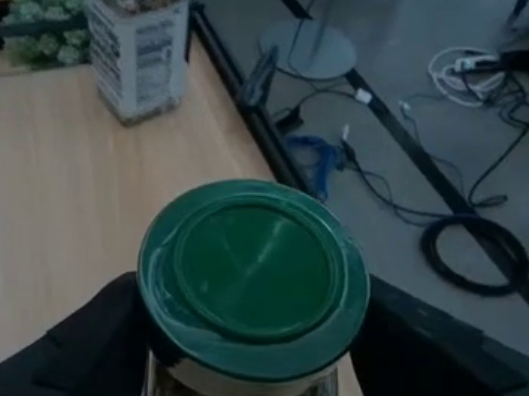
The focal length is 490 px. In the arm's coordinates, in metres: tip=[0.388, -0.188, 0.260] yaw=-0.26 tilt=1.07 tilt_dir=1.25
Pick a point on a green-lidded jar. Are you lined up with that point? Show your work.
Green-lidded jar: pixel (250, 298)
Where the gripper would land if lowered vertically: (247, 291)
Gap right in the picture ≈ -0.004 m
Gap up in the picture ≈ -0.012 m
Picture right, in the arm's axes = (cos(yaw), sin(yaw)) = (cos(-0.26), sin(-0.26)) = (0.966, -0.257)
Picture up, in the arm's axes = (-sin(yaw), cos(yaw)) = (0.257, 0.966)
Move = gap right · picture right + gap up · picture up = -0.004 · (0.966, -0.257) + (-0.012) · (0.257, 0.966) = (-0.007, -0.011) m
New position = tip + move = (0.388, -0.188) + (-0.007, -0.011) = (0.381, -0.199) m
Length of the move = √((-0.007)² + (-0.011)²) = 0.013 m
Lined up (within 0.02 m)? 0.013 < 0.02, so yes
